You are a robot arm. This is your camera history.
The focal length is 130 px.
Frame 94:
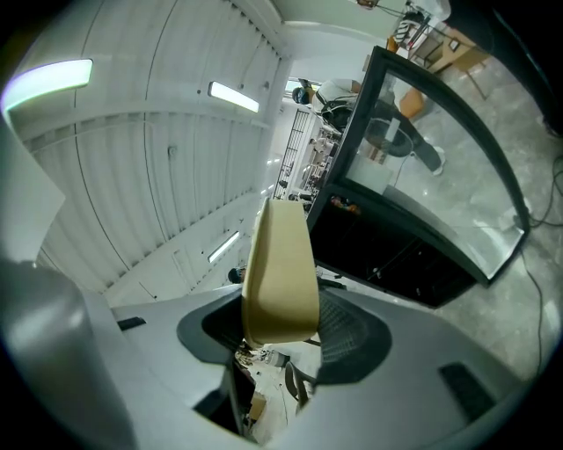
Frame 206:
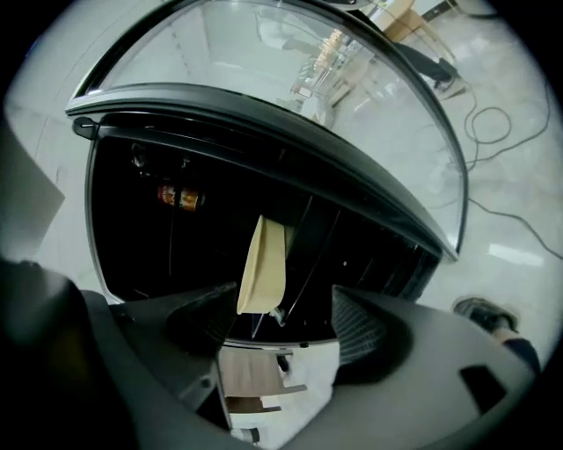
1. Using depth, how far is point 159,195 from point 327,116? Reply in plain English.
Around 2.43 m.
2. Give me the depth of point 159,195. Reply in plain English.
Looks like 0.25 m.
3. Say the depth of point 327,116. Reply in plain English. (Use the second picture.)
It's 1.72 m away.
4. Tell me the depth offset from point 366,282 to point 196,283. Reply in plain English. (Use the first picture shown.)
The gap is 2.45 m.
